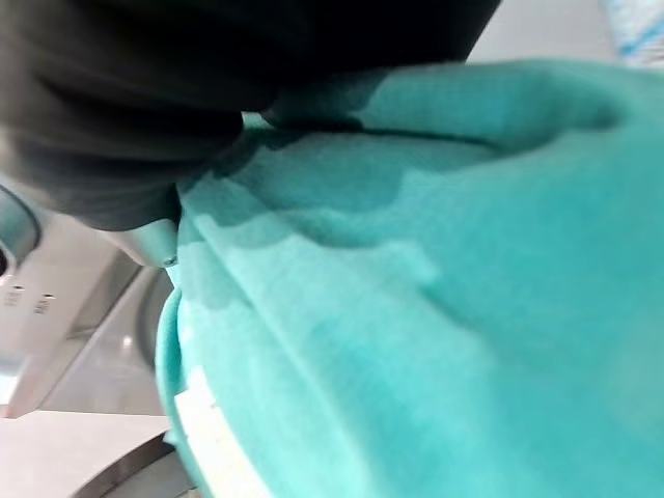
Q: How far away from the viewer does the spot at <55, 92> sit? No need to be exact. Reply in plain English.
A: That's 0.06 m.
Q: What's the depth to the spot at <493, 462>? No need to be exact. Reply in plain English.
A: The spot at <493, 462> sits about 0.06 m away.
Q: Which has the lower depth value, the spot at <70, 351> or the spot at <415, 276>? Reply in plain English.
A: The spot at <415, 276> sits closer.
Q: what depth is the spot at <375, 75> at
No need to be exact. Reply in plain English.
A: 0.06 m or so.
